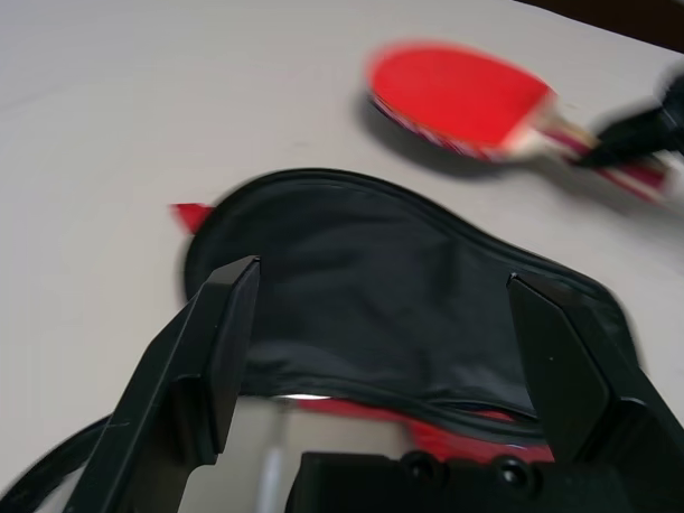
**Question:** What distance is the spot at (299, 393) from the camera at? (in cm) No need to be exact. Return JSON.
**Answer:** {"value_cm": 22}

**Question:** Say whether the spot at (683, 492) is located less than 20 centimetres from the camera that shot this. Return JSON.
**Answer:** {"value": true}

**Question:** Does the spot at (636, 148) sit beyond the 13 centimetres mark from the camera? Return JSON.
**Answer:** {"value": true}

**Question:** Which object lies further away from the lens, the spot at (404, 469) or the spot at (609, 188)? Return JSON.
**Answer:** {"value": "spot at (609, 188)"}

**Question:** For this image, is the camera closer to the spot at (565, 419) or not, when compared with the spot at (540, 476)? Return JSON.
**Answer:** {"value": false}

**Question:** Tell me how far it is between the spot at (299, 393) and the spot at (404, 469). (in cm) No need to be exact. Return JSON.
**Answer:** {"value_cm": 17}

**Question:** What's the distance between the spot at (540, 476) and the spot at (609, 188)? (in cm) No need to be exact. Return JSON.
**Answer:** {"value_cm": 38}

